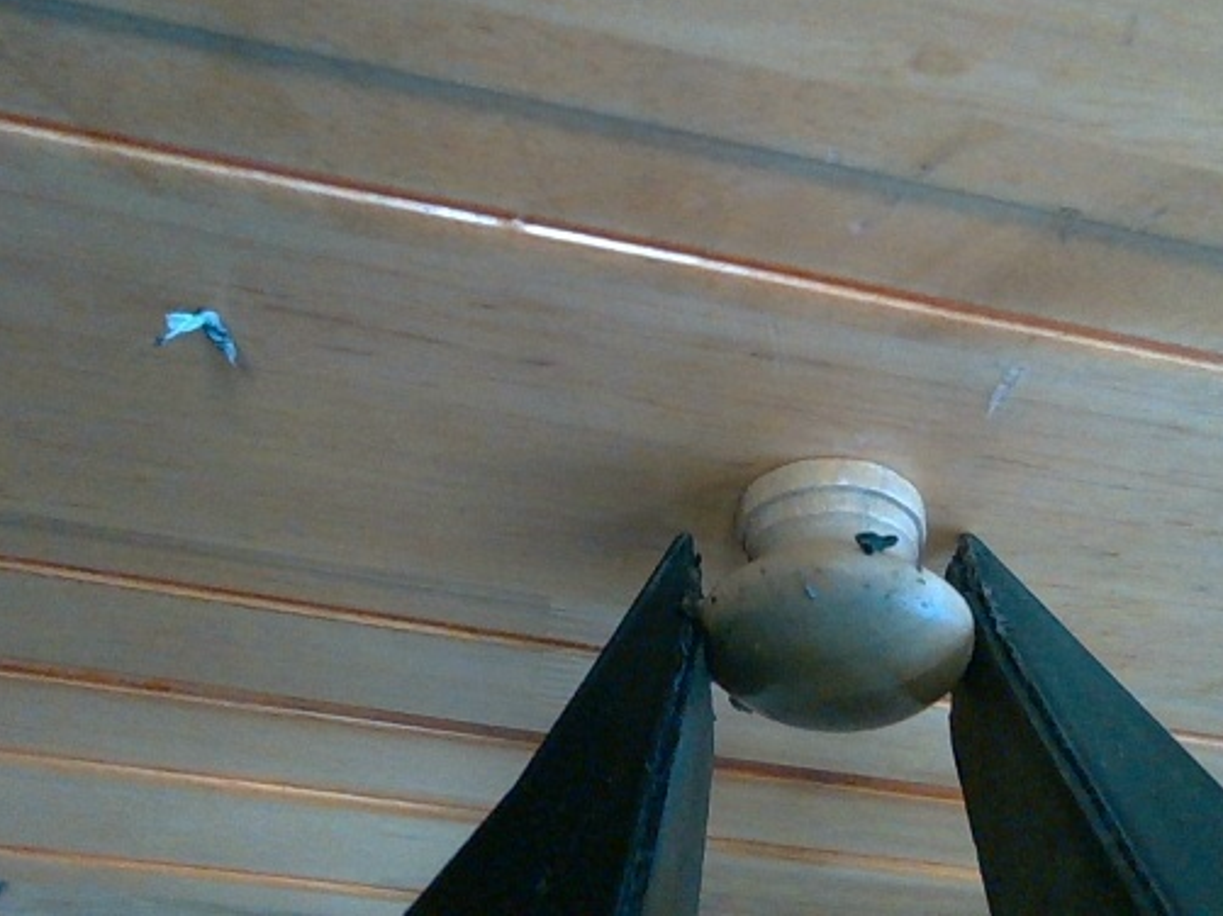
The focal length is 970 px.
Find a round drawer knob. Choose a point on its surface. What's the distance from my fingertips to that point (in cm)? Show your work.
Where the fingertips would meet: at (798, 560), depth ≈ 10.0 cm
Round drawer knob: at (836, 637), depth ≈ 7.9 cm
Forward = object depth - fingertip depth = 7.9 - 10.0 = -2.1 cm
Right of the fingertips ≈ 0.1 cm
Down from the fingertips ≈ 0.1 cm
Straight-line distance = √(forward² + right² + down²) = √((-2.1)² + 0.1² + 0.1²) = 2.1 cm
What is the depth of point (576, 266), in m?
0.078
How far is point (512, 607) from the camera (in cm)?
11.6
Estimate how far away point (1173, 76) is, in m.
0.066
